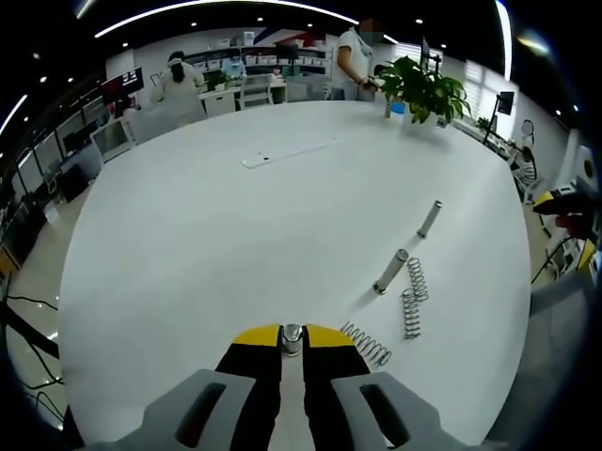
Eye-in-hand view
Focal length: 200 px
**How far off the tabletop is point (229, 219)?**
0mm

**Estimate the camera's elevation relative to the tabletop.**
176mm

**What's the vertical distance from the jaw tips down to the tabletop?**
52mm

